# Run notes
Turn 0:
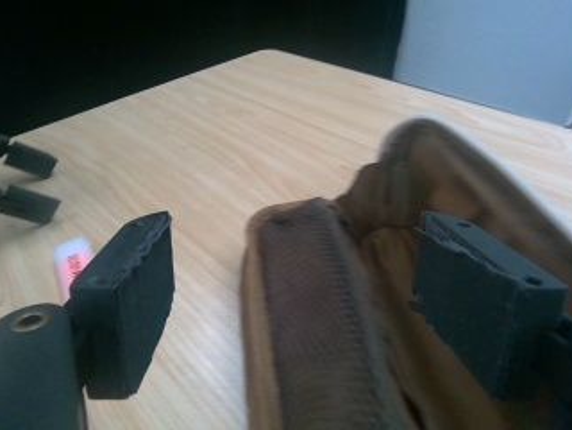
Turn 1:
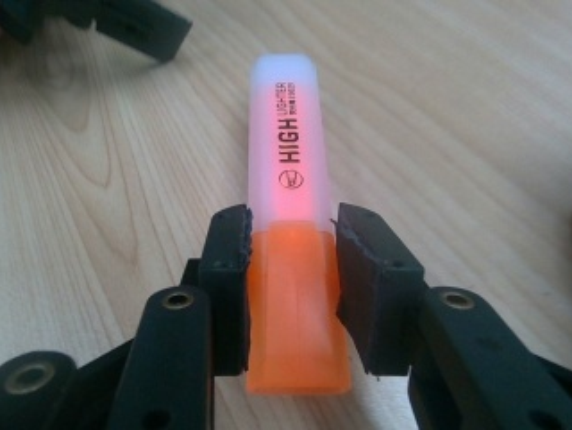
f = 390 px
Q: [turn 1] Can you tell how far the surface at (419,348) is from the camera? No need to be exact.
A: 7 cm
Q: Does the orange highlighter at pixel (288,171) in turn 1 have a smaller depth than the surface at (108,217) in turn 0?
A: Yes
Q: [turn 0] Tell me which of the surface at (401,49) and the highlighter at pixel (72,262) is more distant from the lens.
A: The surface at (401,49)
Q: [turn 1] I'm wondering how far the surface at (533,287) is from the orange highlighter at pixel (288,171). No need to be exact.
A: 8 cm
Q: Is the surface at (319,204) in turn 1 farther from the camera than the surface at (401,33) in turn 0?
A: No
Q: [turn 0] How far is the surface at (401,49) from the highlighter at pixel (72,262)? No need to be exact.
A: 186 cm
